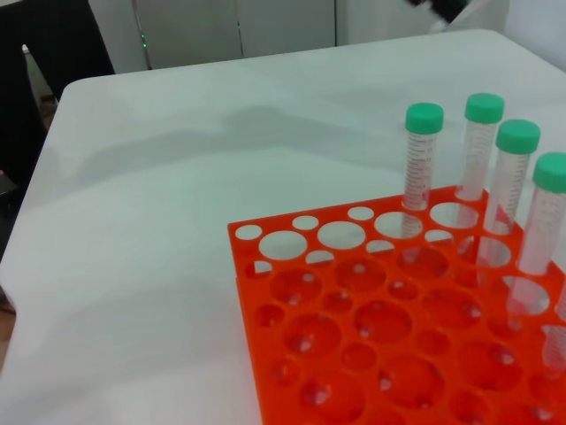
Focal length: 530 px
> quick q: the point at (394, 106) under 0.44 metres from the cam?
no
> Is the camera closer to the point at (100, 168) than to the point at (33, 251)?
no
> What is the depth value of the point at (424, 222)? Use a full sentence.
The point at (424, 222) is at a depth of 0.339 metres.
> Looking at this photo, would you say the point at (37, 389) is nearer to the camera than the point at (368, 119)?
yes
